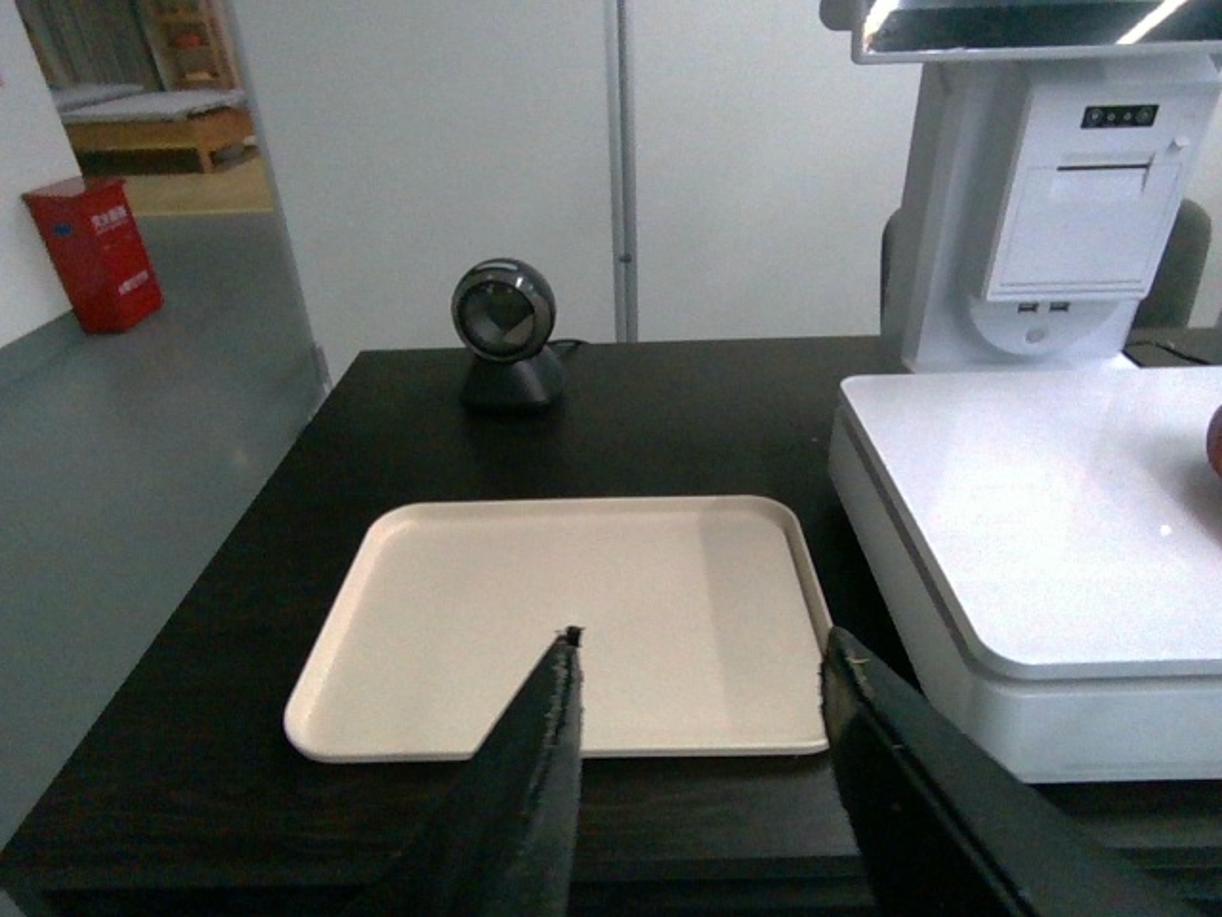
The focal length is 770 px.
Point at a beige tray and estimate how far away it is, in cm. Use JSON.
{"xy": [694, 593], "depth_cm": 48.7}
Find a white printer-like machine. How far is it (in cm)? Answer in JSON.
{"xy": [1045, 663], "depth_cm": 31.8}
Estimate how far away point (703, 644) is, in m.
0.45
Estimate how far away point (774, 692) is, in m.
0.42
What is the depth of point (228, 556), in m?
0.54
